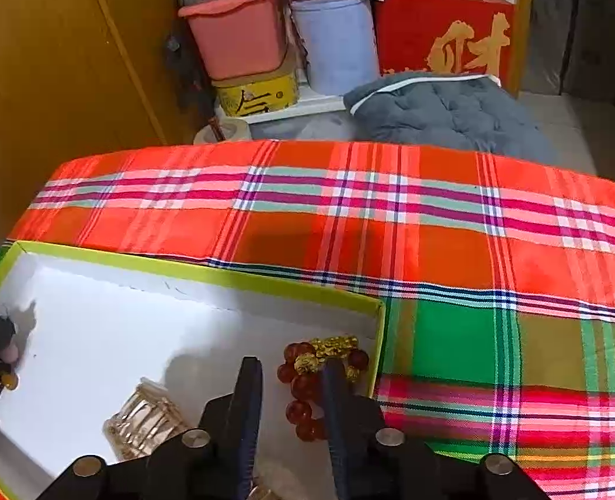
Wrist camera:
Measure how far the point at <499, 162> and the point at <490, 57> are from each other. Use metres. Measured in 3D, the distance from the point at <499, 162> to the point at <490, 57> is 0.852 m.
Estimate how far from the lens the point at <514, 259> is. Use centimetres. The depth of the point at <514, 259> is 18.8 cm.
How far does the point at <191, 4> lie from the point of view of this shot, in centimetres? The point at <191, 4> appears at a camera distance of 64.7 cm.
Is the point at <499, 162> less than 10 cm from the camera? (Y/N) N.
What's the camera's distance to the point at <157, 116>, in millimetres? The camera is separated from the point at <157, 116> by 625 mm.
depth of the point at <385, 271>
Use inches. The estimated depth of the point at <385, 271> from the camera is 7.7 in.
